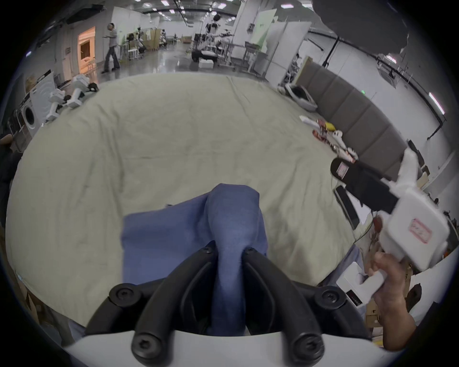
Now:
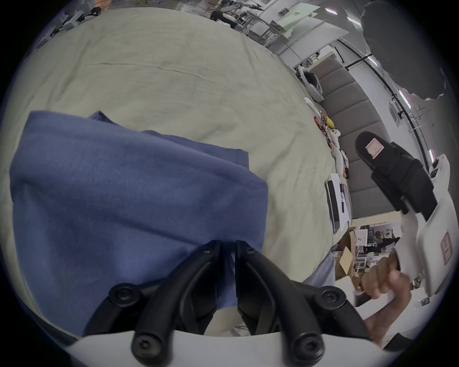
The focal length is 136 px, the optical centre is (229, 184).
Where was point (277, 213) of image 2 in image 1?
[290, 230]
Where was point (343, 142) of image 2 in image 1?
[347, 139]
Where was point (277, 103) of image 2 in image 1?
[275, 142]
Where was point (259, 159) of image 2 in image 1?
[269, 199]
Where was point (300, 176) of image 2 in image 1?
[306, 196]
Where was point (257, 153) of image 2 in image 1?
[268, 195]
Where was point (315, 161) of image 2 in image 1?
[320, 176]
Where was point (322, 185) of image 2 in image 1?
[331, 193]
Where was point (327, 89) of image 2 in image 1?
[316, 95]
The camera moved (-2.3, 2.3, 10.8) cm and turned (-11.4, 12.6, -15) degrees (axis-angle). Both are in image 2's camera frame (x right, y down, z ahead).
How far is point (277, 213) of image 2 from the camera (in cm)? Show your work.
Same point in image 1: (290, 230)
Lens distortion: too large to triangulate
Estimated depth ≈ 18.7 cm
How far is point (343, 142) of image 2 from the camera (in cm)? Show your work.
Same point in image 1: (347, 139)
Lens distortion: too large to triangulate
Estimated depth ≈ 57.8 cm
